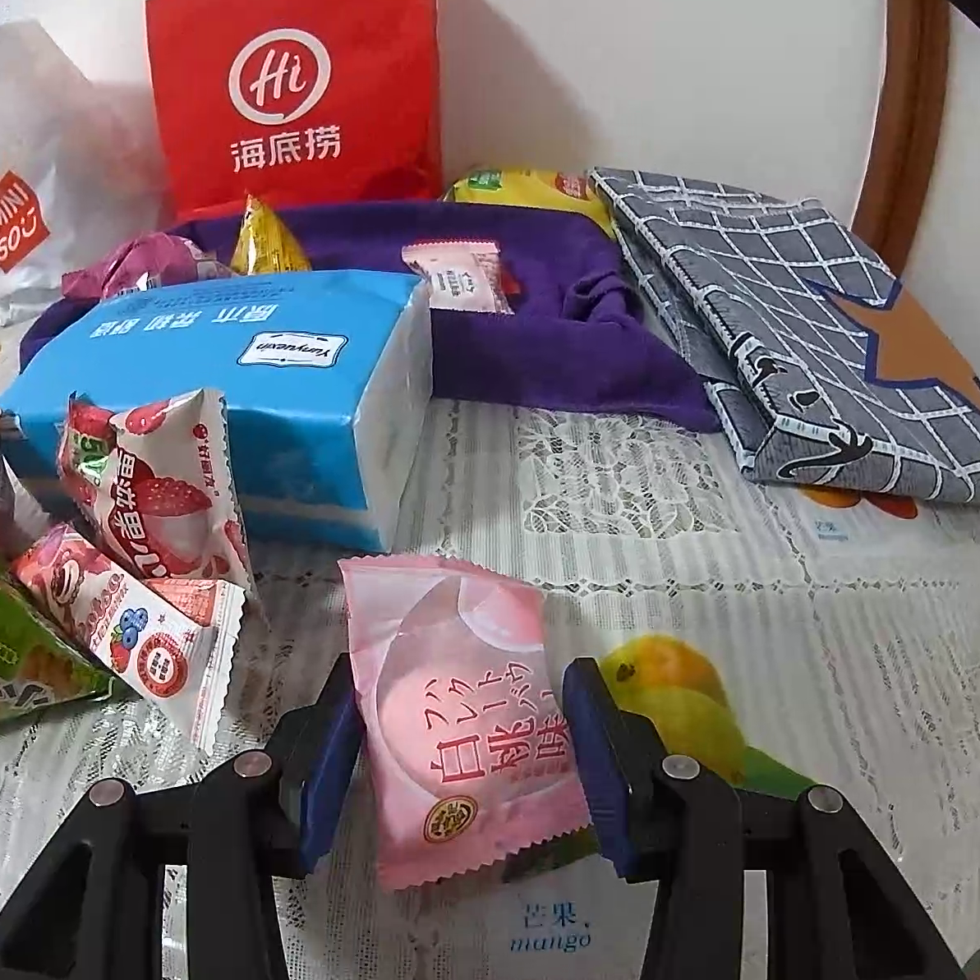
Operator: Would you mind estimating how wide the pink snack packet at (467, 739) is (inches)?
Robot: 1.5 inches
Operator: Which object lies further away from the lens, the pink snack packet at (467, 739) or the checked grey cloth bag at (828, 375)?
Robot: the checked grey cloth bag
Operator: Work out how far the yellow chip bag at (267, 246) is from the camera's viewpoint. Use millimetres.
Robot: 244 millimetres
